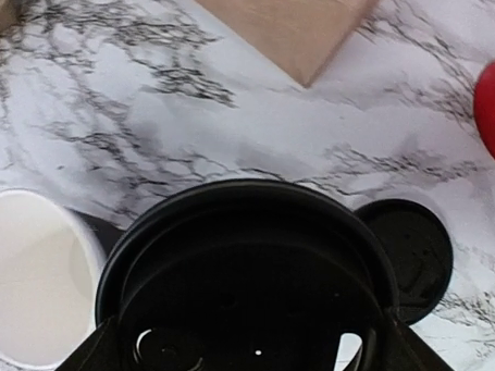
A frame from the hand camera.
### To guide a person at the camera from the lid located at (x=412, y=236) to the cup, do I say go right or left?
left

### To shift the view from the cup toward the lid, should the camera pan left or right?
right

### Flicking between left and right images of a stereo camera here, which would appear to jump more: the cup or the lid?
the cup

### First claim: the cup is not nearer the camera than the lid. Second claim: the lid is not nearer the camera than the cup. Which is accurate, the second claim or the first claim?
the second claim

